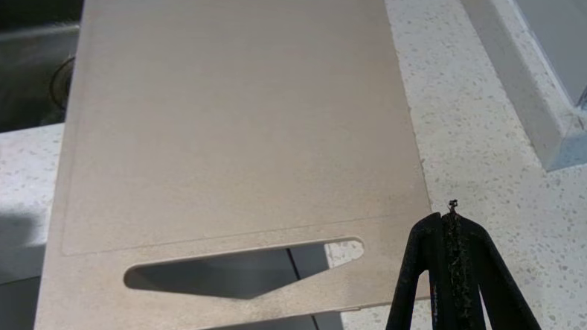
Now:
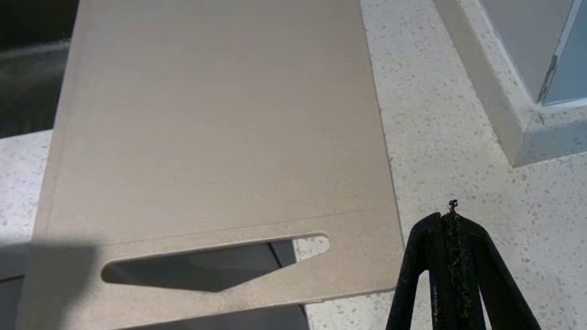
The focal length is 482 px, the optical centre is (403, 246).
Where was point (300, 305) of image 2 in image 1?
[336, 312]
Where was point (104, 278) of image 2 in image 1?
[127, 283]
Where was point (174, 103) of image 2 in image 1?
[194, 97]
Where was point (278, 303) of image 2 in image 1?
[314, 311]
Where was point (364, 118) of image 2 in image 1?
[393, 117]
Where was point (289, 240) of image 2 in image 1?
[320, 245]
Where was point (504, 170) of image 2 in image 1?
[538, 175]
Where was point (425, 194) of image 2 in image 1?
[459, 197]
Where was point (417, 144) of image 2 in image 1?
[448, 146]
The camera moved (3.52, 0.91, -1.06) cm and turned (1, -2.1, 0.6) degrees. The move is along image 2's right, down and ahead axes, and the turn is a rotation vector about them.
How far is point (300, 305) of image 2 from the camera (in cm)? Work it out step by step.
Same point in image 1: (336, 312)
Lens distortion: small
Without the rotation = (336, 312) rotated by (-1, 2.1, -0.6) degrees = (355, 321)
Shift in x = 355 − 300 = 55 px
Pixels from centre = 355 − 403 = -48 px
Depth = (focal length × move right − pixels from centre × move ahead) / shift = (482 × 3.52 − (-48) × (-1.06)) / 55 = (1696.64 − 50.88) / 55 = 1645.76 / 55 = 29.9 cm
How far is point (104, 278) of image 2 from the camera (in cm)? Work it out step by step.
Same point in image 1: (127, 283)
Lens distortion: small
Without the rotation = (127, 283) rotated by (-1, 2.1, -0.6) degrees = (150, 293)
Shift in x = 150 − 104 = 46 px
Pixels from centre = 150 − 403 = -253 px
Depth = (focal length × move right − pixels from centre × move ahead) / shift = (482 × 3.52 − (-253) × (-1.06)) / 46 = (1696.64 − 268.18) / 46 = 1428.46 / 46 = 31.1 cm
